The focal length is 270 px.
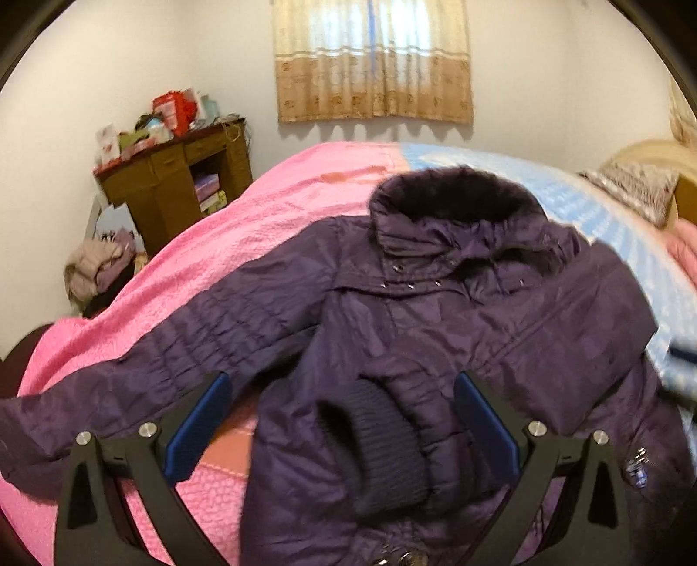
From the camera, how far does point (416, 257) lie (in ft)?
0.87

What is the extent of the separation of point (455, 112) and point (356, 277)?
1.90 metres

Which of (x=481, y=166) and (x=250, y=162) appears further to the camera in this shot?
(x=250, y=162)

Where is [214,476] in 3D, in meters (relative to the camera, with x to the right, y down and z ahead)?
(-0.084, 0.121, 0.133)

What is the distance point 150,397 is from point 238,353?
0.242 ft

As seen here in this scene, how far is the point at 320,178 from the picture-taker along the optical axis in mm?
535

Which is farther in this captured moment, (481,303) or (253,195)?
(253,195)

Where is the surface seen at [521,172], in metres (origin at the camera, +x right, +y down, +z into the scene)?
(0.653, -0.443, 0.718)

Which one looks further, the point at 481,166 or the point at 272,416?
the point at 481,166

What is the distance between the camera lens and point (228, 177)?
1690mm

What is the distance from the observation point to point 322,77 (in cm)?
139.8

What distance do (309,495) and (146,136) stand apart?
1.68m

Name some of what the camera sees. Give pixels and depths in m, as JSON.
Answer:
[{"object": "pink quilt", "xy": [270, 209], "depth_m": 0.421}, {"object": "furry collar", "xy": [453, 192], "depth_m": 0.330}, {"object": "dark purple padded jacket", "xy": [436, 305], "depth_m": 0.224}, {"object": "cluttered wooden desk", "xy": [179, 179], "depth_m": 1.172}]

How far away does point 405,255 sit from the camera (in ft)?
0.86

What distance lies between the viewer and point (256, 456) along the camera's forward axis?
13.0 centimetres

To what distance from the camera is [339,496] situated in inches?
4.46

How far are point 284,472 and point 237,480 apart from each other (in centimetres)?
4.4

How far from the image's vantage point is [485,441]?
0.07m
